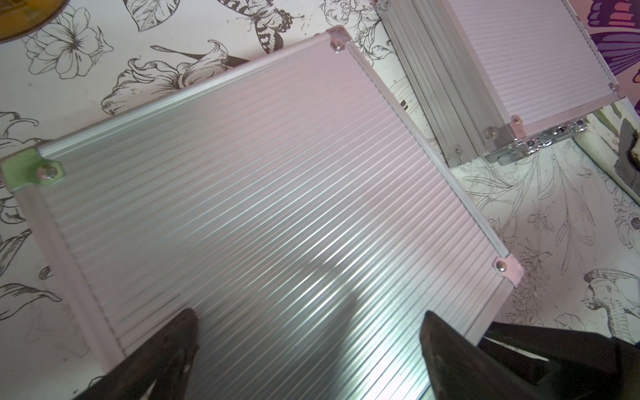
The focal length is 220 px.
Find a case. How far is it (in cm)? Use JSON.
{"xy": [265, 202], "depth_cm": 11.9}
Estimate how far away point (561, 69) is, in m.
0.232
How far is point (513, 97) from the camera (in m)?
0.199
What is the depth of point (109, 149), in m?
0.110
